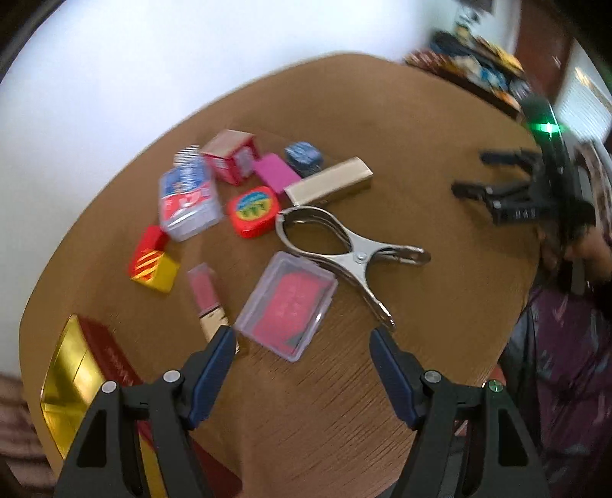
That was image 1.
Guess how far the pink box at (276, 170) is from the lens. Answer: Its depth is about 0.221 m.
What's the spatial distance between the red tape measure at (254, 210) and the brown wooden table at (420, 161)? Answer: approx 0.197 m
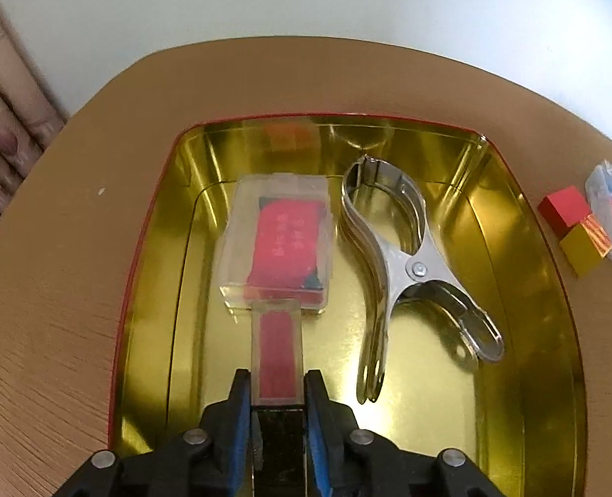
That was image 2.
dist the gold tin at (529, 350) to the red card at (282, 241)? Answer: Estimated: 0.130 m.
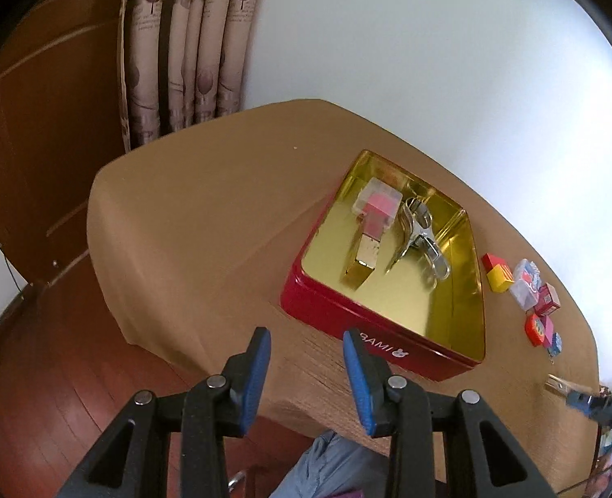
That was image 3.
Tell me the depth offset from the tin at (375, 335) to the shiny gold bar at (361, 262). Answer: By about 0.048 m.
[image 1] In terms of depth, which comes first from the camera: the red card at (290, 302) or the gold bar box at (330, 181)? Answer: The red card, by the look of it.
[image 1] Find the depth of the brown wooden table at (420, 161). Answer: The camera is 0.232 m from the brown wooden table at (420, 161).
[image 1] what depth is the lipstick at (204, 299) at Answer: Roughly 0.174 m.
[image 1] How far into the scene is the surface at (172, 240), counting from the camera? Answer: Depth: 0.223 m.
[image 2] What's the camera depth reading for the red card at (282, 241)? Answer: Estimated at 0.130 m.
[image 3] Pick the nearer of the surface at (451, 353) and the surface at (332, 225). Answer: That's the surface at (451, 353).
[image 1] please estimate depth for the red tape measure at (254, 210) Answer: Maybe 0.203 m.
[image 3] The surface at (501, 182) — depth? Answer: About 0.438 m.
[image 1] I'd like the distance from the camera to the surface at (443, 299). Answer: The depth is 0.168 m.
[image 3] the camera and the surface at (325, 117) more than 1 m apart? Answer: nope
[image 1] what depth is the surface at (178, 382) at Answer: 0.065 m, roughly.
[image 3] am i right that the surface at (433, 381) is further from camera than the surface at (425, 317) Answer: nope
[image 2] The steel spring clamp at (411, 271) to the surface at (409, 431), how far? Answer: roughly 0.068 m
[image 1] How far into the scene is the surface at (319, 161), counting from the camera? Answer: Roughly 0.223 m from the viewpoint.
